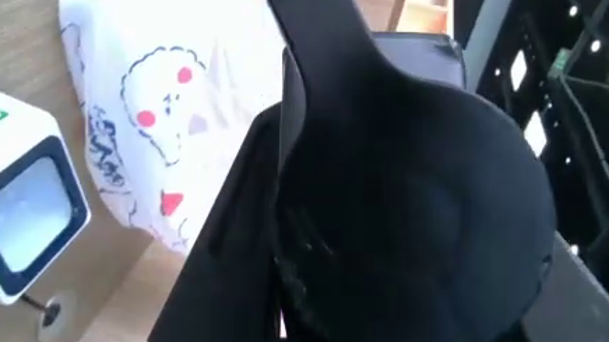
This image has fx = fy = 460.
Which of the two, the point at column 115, row 334 or the point at column 185, row 39, is further from the camera? Return JSON.
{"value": "point at column 115, row 334"}
Has the point at column 159, row 116 got more than 71 cm of space between it and the camera? Return JSON.
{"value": false}
So how far is the point at column 66, row 20 from the point at column 17, row 309 (centimeters)? Return JSON.
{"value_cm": 27.0}
Looking at this photo, what's the depth of the point at column 66, row 20 (centimeters)? Return JSON.
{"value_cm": 34.7}
how far away is the point at column 185, row 39 from the point at column 25, row 124
Measure in centimeters. Return JSON.
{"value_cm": 11.9}
Check which of the point at column 25, row 124 and the point at column 17, row 309 is farther from the camera. Return JSON.
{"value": "point at column 17, row 309"}
